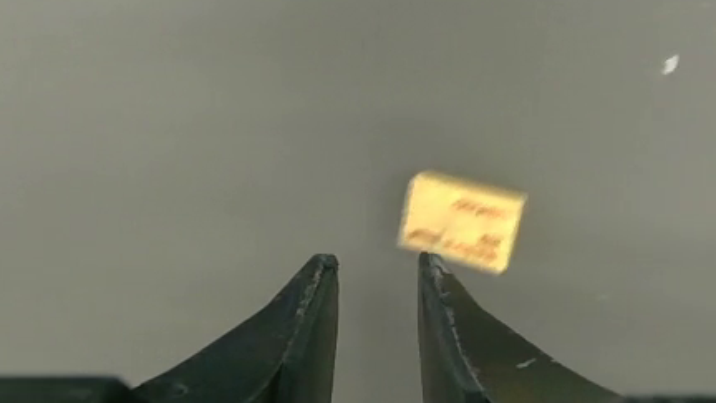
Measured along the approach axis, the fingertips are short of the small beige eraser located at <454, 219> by 1.3 in.
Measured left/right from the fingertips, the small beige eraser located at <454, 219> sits 0.9 in right.
